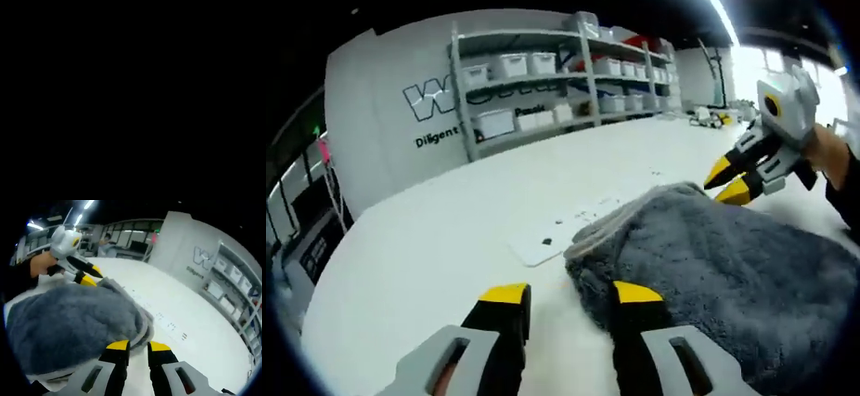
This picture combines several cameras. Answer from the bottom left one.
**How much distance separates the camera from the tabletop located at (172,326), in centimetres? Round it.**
20 centimetres.

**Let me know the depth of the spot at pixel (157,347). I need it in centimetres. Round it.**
Estimated at 9 centimetres.

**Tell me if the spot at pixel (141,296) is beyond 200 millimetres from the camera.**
yes

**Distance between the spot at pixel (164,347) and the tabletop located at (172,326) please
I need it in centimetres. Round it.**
Close to 13 centimetres.

